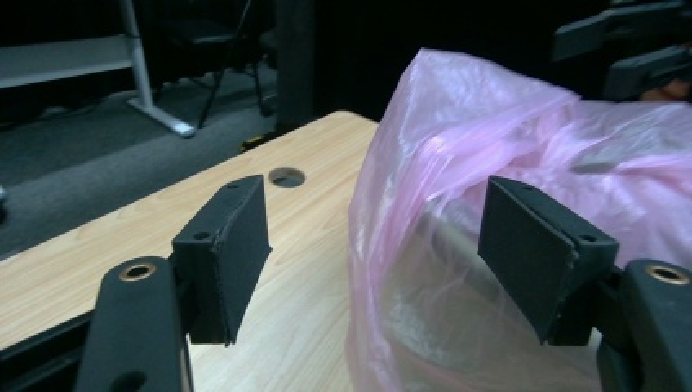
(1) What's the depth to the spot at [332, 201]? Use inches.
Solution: 17.8 inches.
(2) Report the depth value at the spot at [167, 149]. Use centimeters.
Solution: 166.0 centimeters.
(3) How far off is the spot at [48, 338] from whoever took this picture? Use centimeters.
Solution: 5.7 centimeters.
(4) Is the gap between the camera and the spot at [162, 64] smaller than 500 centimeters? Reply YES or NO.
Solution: YES.
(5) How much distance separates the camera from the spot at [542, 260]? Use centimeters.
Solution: 7.5 centimeters.
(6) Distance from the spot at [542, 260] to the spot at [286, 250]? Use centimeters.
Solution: 32.0 centimeters.
